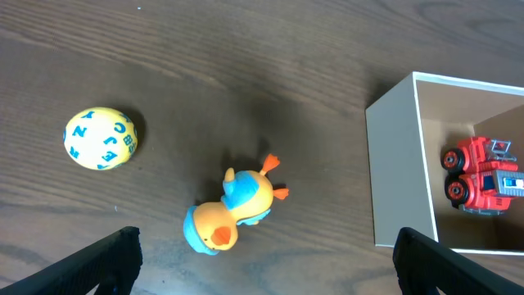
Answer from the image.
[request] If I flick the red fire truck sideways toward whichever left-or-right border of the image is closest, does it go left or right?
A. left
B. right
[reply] B
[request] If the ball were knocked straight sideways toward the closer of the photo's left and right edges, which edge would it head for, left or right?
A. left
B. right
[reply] A
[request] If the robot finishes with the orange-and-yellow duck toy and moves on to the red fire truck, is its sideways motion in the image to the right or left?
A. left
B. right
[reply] B
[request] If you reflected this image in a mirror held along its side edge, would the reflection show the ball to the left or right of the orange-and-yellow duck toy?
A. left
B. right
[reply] B
